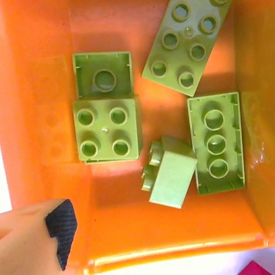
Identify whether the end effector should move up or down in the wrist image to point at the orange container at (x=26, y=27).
It's up.
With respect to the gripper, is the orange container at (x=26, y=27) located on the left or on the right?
Pretty sure it's left.
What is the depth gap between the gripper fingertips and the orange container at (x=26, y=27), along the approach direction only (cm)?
3.3 cm forward.
